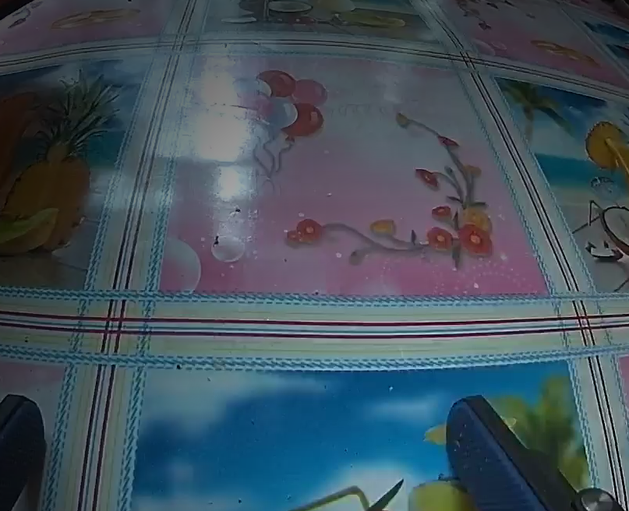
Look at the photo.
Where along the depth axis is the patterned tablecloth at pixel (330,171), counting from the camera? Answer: 16.6 cm
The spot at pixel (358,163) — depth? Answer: 17.1 cm
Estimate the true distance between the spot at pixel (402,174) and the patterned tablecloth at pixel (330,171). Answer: 2.7 cm
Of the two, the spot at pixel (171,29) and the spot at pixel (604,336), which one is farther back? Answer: The spot at pixel (171,29)
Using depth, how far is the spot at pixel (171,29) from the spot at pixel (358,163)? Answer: 13.2 cm
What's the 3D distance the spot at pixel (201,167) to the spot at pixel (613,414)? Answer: 15.9 cm
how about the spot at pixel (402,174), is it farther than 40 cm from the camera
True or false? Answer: False
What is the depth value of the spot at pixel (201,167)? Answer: 16.1 cm
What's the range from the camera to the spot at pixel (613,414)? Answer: 12.3 cm
